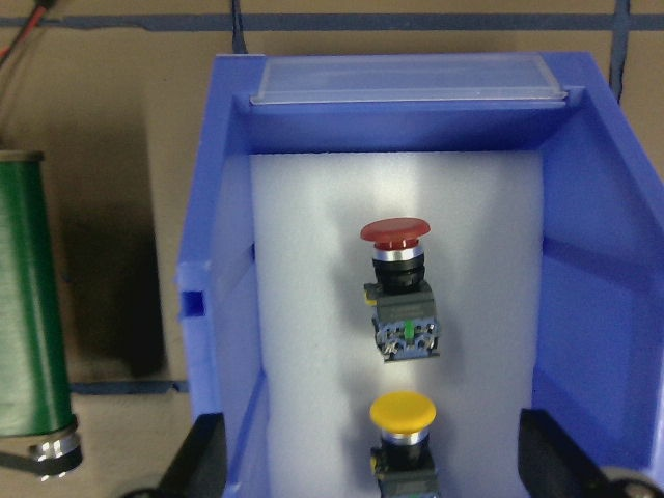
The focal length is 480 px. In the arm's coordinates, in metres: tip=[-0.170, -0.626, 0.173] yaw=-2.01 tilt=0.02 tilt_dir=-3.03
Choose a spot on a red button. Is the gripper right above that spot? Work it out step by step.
Red button: pixel (392, 233)
Spot straight below the gripper: (351, 318)
Offset right in the image ≈ 0.021 m
Offset up in the image ≈ 0.055 m
Image right, in the arm's axes = (cos(yaw), sin(yaw)) = (cos(-2.01), sin(-2.01)) = (-0.425, -0.905)
Image up, in the arm's axes = (-sin(yaw), cos(yaw)) = (0.905, -0.425)
Move = offset right × image right + offset up × image up = 0.021 × (-0.425, -0.905) + 0.055 × (0.905, -0.425) = (0.041, -0.042) m
Target = tip + move = (-0.170, -0.626) + (0.041, -0.042) = (-0.129, -0.668) m
Length of the move = √(0.041² + (-0.042)²) = 0.059 m
Lined up (within 0.02 m)? 0.059 ≥ 0.02, so no
